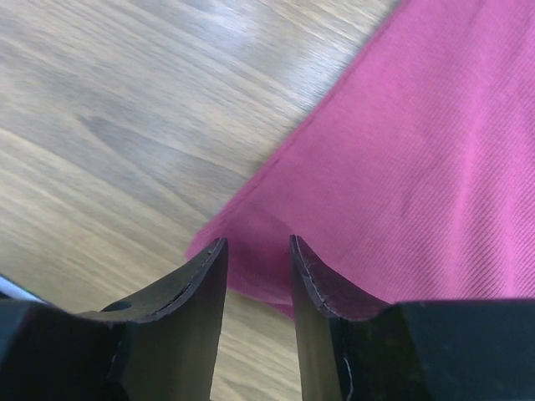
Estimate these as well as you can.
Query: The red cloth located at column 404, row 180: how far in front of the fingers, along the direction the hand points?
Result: Roughly 20 mm.
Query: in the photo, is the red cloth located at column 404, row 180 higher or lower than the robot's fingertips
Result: The red cloth located at column 404, row 180 is higher in the photo.
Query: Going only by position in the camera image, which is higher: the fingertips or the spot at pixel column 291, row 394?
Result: The fingertips are higher in the camera image.
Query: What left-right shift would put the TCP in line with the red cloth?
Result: I'd say 65 mm to the right.
